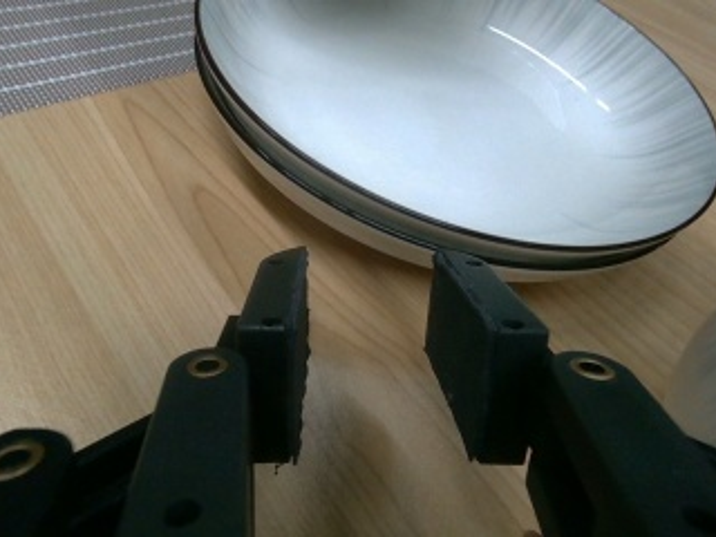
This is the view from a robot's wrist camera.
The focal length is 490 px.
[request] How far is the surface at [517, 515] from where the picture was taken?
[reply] 11.9 centimetres
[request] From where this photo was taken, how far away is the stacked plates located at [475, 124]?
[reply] 20.1 centimetres
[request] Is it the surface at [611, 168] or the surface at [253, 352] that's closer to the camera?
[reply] the surface at [253, 352]
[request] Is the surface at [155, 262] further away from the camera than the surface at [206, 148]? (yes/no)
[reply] no
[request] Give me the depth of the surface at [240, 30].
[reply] 16.6 centimetres
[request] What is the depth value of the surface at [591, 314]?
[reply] 16.6 centimetres
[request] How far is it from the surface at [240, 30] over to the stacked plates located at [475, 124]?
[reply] 9.8 centimetres
